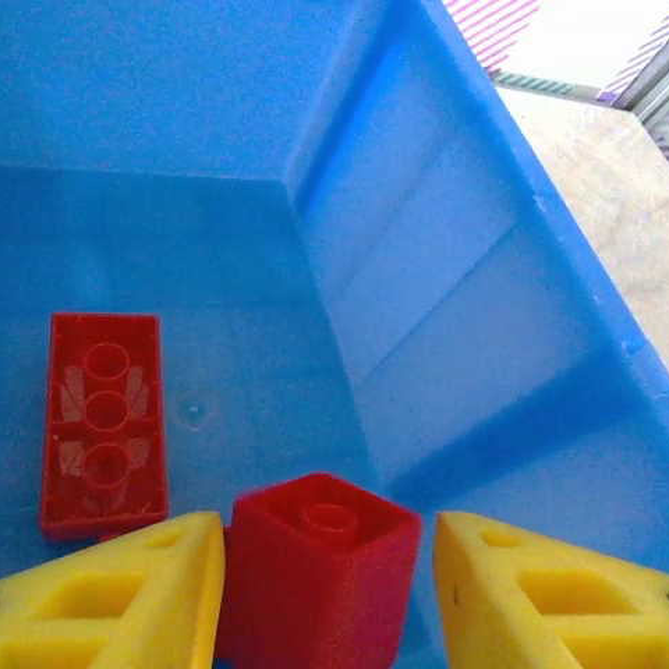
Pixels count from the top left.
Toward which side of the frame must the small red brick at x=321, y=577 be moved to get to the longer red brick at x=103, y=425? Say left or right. Left.
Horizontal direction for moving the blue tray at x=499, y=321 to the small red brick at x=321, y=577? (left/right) Left.
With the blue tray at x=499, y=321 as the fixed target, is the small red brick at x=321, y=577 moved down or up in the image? Up.
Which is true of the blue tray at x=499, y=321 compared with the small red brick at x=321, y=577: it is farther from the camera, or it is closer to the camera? Farther.
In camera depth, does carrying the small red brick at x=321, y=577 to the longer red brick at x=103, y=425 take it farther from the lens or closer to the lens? Farther.
